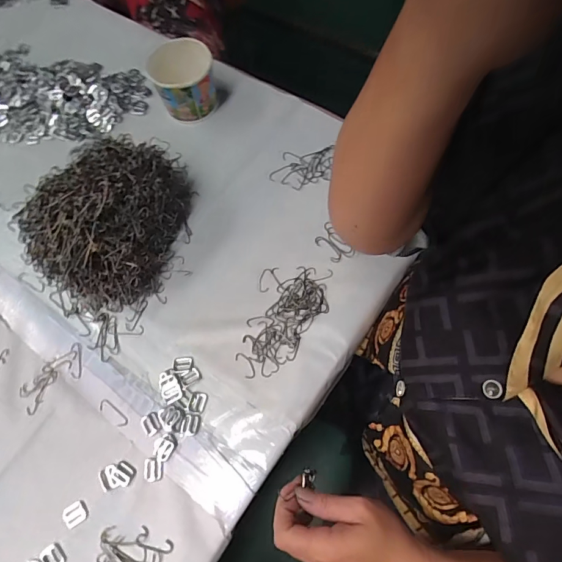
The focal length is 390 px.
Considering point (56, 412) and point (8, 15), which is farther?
point (8, 15)

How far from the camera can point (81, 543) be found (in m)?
0.392

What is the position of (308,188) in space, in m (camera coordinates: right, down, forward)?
(0.037, -0.127, 0.540)

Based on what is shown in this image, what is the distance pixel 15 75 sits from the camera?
2.029 feet

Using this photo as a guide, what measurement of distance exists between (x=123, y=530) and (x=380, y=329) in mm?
341

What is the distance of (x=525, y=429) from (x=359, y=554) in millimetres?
159

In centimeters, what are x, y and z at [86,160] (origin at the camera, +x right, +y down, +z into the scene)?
(-22.1, -13.7, 45.0)

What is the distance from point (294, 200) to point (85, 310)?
0.302 metres

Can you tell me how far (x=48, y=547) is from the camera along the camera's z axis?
39.2 cm

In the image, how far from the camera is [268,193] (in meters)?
0.540

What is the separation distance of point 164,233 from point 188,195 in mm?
81

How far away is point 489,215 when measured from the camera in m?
0.241

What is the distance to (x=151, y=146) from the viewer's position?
486 mm

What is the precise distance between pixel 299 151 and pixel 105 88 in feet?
1.047

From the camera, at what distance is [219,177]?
548mm

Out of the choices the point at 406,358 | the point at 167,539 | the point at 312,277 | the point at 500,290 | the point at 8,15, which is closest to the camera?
the point at 500,290

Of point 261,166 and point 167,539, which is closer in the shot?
point 167,539

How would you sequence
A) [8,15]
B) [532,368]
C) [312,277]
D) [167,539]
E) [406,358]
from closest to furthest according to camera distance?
[532,368] < [406,358] < [167,539] < [312,277] < [8,15]

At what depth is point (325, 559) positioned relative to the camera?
0.303m

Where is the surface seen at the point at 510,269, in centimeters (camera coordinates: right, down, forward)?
(14.7, -0.7, 24.9)

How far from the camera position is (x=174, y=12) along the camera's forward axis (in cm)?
81.4

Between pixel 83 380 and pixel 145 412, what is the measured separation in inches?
3.31

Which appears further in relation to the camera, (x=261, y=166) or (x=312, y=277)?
(x=261, y=166)
